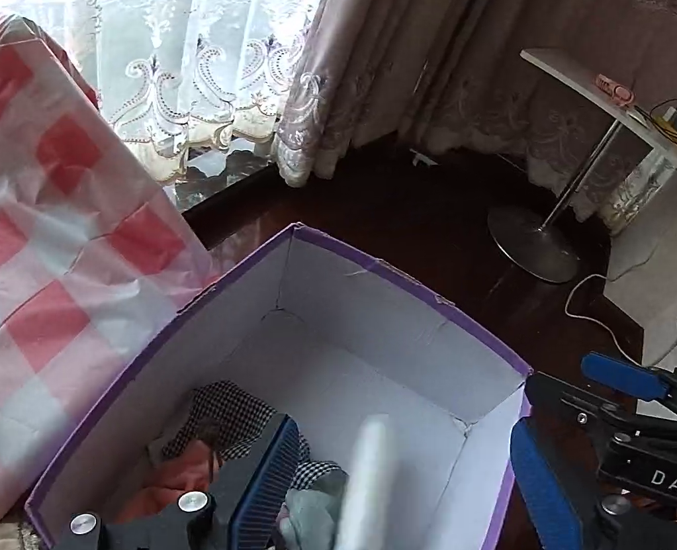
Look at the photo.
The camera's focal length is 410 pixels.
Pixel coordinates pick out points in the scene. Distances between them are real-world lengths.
[request] How far is it from pixel <362, 474> over to pixel <574, 122>?
[reply] 65.9 inches
[request] Please report the distance between the lens and pixel <660, 262>.
[reply] About 42.8 inches from the camera.
[request] Estimate how far from the lens pixel <290, 156> is.
[reply] Estimated at 46.2 inches.
[request] Where along the depth axis is pixel <362, 474>, counting from the camera?
[reply] Close to 10.7 inches.
[request] please estimate depth for pixel <361, 512>
[reply] It's roughly 9.6 inches from the lens.
[request] At what distance from the camera does pixel <131, 310> appear?
[reply] 10.2 inches or so.
[request] Can you tell how far pixel <574, 122> is from the camera?
[reply] Approximately 55.3 inches.
